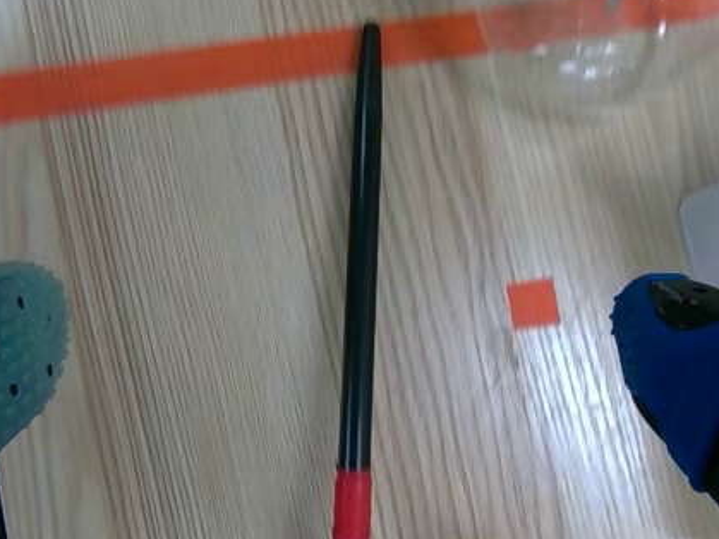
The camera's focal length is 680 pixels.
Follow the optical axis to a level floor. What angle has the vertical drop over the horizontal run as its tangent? Around 82 deg
